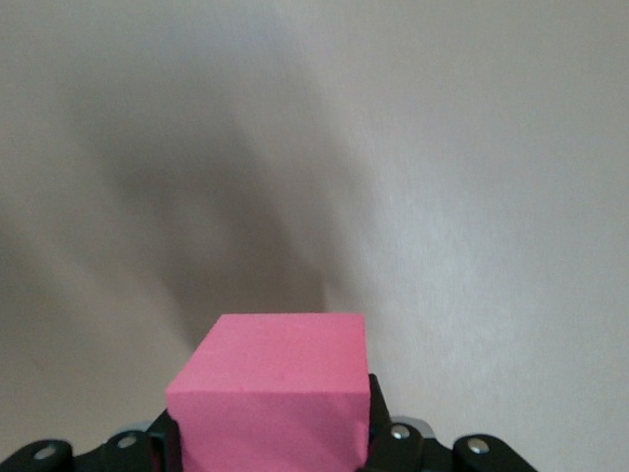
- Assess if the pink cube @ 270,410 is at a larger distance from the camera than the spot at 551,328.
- no
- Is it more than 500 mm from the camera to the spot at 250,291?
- no
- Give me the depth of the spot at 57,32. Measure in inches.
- 8.3 in
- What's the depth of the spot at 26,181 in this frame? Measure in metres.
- 0.218 m
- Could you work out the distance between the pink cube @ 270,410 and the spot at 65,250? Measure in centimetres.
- 16.9 cm
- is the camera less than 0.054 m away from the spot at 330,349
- no
